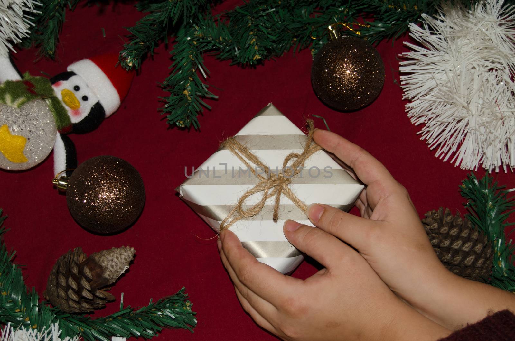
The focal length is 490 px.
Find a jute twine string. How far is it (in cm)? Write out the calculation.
Location: (268, 179)
Endpoints: (220, 225), (313, 132)
Apparent span = √((313 − 220)² + (225 − 132)²) = 132 px
Actual span ≈ 10.0 cm
Distance = focal length × actual span ÷ apparent span = 490 × 10.0 ÷ 132 = 37.1 cm
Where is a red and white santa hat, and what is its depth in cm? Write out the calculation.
Location: (104, 79)
Endpoints: (85, 59), (122, 99)
Apparent span = √((122 − 85)² + (99 − 59)²) = 54 px
Actual span ≈ 4.6 cm
Distance = focal length × actual span ÷ apparent span = 490 × 4.6 ÷ 54 = 41.7 cm
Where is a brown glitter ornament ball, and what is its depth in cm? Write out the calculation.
Location: (105, 195)
Endpoints: (66, 195), (144, 193)
Apparent span = √((144 − 66)² + (195 − 193)²) = 78 px
Actual span ≈ 5.9 cm
Distance = focal length × actual span ÷ apparent span = 490 × 5.9 ÷ 78 = 37.1 cm
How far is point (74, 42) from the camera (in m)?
0.45
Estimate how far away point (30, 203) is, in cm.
42.4
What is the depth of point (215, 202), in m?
0.37
